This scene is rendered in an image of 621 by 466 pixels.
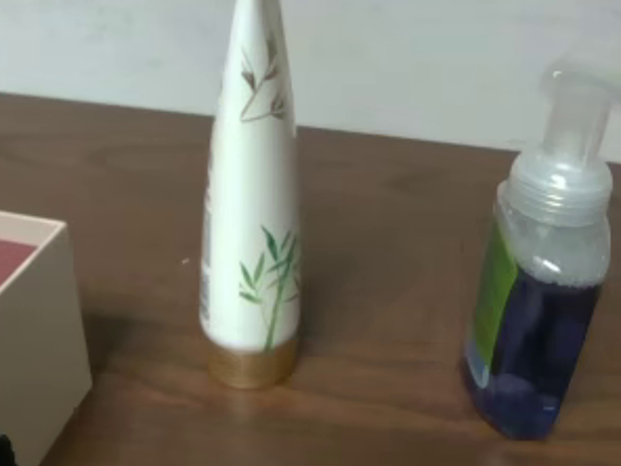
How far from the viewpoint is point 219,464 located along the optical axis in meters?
0.293

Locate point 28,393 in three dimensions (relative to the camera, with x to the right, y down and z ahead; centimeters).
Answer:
(-11.1, 6.3, 27.1)

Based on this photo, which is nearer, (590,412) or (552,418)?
(552,418)

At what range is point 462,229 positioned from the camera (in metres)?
0.474

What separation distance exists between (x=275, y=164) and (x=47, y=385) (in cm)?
13.2

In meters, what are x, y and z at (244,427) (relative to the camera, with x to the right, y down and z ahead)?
(-0.030, 0.089, 0.313)

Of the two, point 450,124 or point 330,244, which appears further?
point 450,124

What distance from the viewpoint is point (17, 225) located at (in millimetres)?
281

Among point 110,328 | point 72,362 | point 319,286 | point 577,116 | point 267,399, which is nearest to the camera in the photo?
point 577,116

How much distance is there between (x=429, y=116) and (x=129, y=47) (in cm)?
26.8

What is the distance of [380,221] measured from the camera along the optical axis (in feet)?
1.571

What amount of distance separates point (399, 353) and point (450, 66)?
0.297m

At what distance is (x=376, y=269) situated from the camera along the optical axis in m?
0.427

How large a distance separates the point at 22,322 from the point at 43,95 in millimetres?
435

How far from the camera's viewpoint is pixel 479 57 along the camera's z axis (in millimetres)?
560

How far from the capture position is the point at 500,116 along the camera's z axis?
0.582m

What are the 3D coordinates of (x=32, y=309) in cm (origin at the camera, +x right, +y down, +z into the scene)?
(-10.6, 2.9, 26.4)

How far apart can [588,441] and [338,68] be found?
37.4 cm

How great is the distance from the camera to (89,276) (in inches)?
15.95

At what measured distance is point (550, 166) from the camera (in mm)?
272

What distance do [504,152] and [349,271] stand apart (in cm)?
24.2

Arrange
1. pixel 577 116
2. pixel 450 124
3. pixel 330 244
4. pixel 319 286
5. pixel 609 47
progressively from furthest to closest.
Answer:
pixel 450 124 → pixel 609 47 → pixel 330 244 → pixel 319 286 → pixel 577 116

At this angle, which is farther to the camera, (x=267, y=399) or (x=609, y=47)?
(x=609, y=47)
